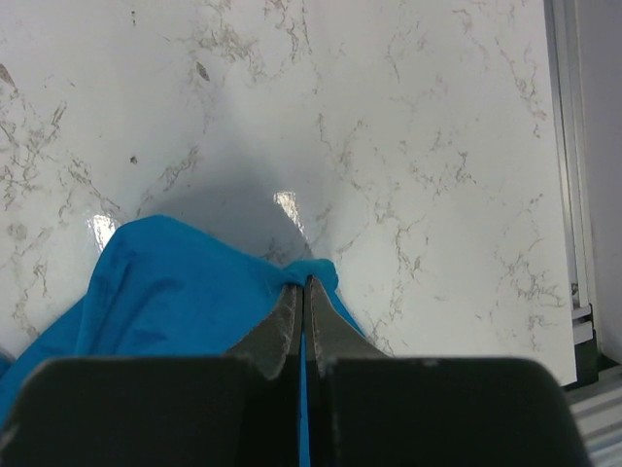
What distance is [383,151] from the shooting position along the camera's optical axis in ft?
0.997

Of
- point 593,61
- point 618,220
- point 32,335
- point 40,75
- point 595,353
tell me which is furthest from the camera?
point 595,353

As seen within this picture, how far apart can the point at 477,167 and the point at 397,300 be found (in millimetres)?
131

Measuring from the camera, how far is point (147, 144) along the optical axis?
0.896 feet

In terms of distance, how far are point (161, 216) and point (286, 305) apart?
19.7 cm

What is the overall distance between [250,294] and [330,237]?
3.09 inches

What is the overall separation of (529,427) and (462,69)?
1.074 ft

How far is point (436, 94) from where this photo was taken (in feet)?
0.994

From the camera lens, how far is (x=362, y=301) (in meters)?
0.325

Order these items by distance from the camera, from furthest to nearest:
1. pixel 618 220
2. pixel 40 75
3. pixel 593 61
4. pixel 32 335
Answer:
pixel 618 220
pixel 593 61
pixel 32 335
pixel 40 75

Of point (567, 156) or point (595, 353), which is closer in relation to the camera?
point (567, 156)

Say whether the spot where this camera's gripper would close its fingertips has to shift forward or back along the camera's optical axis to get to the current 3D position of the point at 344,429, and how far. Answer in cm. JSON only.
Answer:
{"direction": "back", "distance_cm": 11.6}

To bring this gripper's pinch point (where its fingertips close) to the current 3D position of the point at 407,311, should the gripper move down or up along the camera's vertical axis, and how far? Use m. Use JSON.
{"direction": "down", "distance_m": 0.047}

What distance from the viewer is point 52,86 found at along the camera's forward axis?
0.842 feet

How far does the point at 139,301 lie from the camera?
0.943 feet

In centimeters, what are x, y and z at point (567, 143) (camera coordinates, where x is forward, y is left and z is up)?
(33.6, -23.1, 8.1)

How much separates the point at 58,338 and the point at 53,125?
0.502ft

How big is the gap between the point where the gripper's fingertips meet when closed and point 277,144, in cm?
16.7

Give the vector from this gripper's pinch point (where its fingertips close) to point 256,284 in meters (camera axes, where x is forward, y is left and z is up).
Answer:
(0.148, 0.040, -0.018)

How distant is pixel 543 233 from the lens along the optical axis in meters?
0.344

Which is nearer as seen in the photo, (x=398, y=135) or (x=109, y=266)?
(x=109, y=266)

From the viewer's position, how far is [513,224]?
13.24 inches

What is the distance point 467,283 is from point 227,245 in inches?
8.39

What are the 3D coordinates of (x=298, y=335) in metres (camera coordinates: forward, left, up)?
(0.091, 0.002, -0.024)

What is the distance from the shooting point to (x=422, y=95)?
301mm

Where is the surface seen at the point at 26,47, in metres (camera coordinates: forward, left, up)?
(0.250, 0.188, 0.124)

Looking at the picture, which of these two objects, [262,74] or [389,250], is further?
[389,250]
